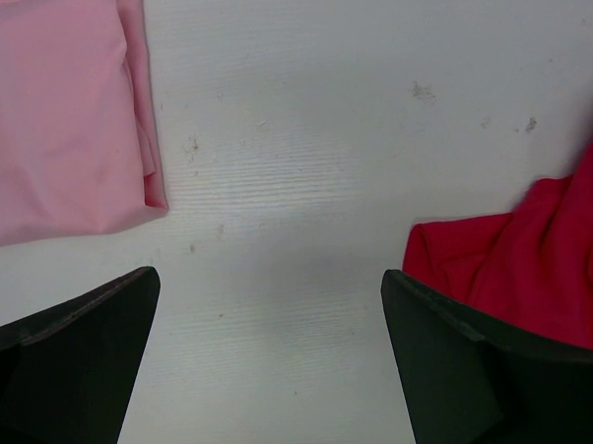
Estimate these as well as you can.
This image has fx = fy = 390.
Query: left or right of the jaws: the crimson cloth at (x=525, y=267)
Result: right
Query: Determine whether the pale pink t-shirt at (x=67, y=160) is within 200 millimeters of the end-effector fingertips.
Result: no
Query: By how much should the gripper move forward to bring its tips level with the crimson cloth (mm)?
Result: 78 millimeters
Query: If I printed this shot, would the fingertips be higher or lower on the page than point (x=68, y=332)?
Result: higher
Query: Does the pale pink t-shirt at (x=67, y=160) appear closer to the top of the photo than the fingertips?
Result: yes
